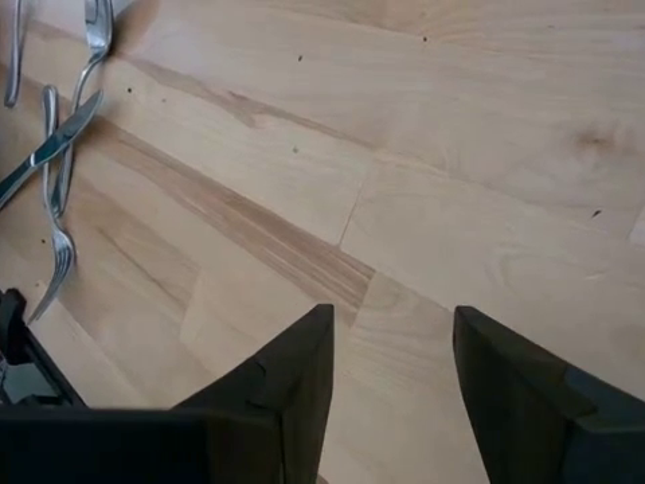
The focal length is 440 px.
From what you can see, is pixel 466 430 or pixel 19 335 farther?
pixel 19 335

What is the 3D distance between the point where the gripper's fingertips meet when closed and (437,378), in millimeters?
67

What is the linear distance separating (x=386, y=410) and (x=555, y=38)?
0.151 meters

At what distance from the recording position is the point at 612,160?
0.429 ft

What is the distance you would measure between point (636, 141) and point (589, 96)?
0.069 ft

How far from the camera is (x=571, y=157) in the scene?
13.8cm

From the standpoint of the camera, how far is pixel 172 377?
255mm

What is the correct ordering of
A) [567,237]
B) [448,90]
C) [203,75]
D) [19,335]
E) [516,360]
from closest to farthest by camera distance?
[516,360]
[567,237]
[448,90]
[203,75]
[19,335]

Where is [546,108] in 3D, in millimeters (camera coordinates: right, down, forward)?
(77, -46, 143)

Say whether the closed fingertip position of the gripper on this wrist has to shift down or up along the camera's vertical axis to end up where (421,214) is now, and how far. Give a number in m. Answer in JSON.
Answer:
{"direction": "up", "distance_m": 0.030}

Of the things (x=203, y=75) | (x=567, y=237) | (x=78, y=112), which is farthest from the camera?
(x=78, y=112)

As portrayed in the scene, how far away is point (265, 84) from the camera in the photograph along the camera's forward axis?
223 mm

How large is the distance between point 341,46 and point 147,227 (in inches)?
6.42

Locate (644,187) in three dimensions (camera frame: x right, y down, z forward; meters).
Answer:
(0.098, -0.017, 0.125)

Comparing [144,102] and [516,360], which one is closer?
[516,360]

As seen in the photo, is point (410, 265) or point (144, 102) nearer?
point (410, 265)

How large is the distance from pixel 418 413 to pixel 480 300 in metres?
0.051

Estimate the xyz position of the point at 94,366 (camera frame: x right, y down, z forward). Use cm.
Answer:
(-15.4, 8.5, 30.6)

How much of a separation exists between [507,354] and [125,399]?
0.888ft

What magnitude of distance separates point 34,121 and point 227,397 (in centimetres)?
41.2

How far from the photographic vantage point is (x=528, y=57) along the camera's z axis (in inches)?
5.80

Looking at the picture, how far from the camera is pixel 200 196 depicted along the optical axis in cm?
24.9

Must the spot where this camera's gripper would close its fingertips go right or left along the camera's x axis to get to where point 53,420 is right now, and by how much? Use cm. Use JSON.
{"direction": "left", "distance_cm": 4.0}

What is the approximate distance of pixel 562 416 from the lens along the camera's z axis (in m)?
0.058

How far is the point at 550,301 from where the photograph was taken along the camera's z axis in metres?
0.139

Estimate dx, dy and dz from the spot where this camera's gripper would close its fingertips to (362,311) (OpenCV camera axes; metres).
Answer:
(-0.002, 0.010, 0.075)

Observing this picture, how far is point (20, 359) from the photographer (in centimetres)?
38.4
